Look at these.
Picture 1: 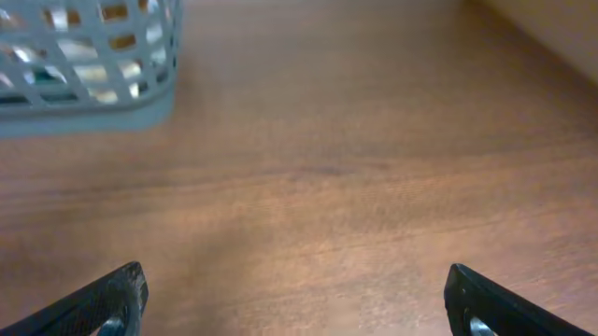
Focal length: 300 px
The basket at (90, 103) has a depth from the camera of 26.4 cm.
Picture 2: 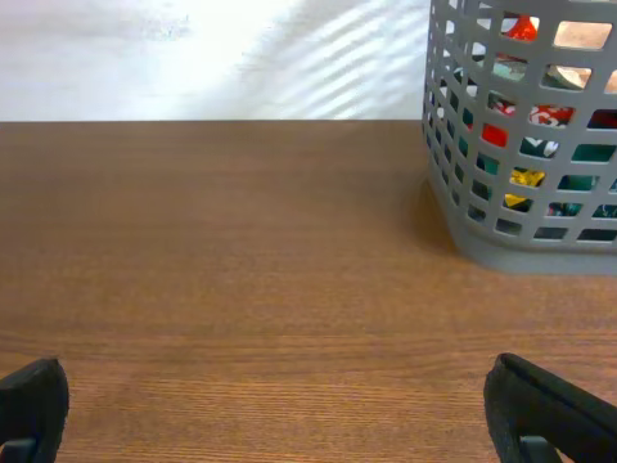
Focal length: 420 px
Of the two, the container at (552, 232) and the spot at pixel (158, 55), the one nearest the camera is the container at (552, 232).
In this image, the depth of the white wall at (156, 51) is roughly 55.0 cm.
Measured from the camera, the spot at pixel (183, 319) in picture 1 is 20.5 cm away.
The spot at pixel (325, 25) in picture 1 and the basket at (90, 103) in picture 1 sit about 36.1 cm from each other.
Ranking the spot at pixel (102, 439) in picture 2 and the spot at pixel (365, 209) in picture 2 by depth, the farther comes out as the spot at pixel (365, 209) in picture 2.
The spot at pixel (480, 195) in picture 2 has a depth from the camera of 33.9 cm.
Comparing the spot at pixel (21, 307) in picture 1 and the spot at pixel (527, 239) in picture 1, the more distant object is the spot at pixel (527, 239) in picture 1.
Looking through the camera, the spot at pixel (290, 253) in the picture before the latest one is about 24.0 cm away.
